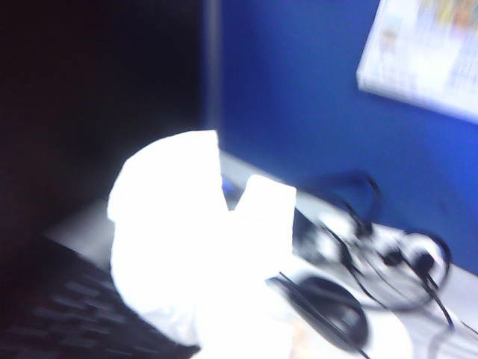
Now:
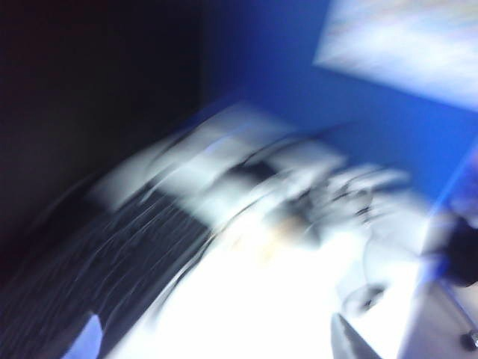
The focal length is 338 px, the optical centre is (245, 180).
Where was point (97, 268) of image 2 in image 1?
out of view
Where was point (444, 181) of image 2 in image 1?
out of view
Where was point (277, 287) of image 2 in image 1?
out of view
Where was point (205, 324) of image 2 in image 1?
out of view
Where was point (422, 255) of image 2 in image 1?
out of view
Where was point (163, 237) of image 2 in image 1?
[109, 338]
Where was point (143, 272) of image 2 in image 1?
out of view
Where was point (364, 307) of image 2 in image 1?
out of view
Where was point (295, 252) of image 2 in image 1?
out of view
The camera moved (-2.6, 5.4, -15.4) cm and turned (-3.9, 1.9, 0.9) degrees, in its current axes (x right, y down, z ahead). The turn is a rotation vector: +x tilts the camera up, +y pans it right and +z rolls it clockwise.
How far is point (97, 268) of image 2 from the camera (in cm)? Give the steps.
Match in image 1: out of view, so can't triangulate
Depth ≈ 46.1 cm
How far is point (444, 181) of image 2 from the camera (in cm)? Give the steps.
Match in image 1: out of view, so can't triangulate
Depth ≈ 66.8 cm
